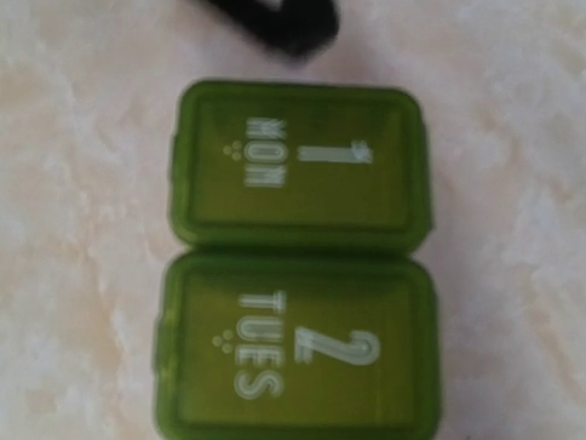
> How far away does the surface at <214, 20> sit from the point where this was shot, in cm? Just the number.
31.8
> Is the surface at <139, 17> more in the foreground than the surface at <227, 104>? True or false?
false
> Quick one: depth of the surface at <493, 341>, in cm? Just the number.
26.4
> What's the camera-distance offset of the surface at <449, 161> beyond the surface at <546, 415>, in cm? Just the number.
5.8
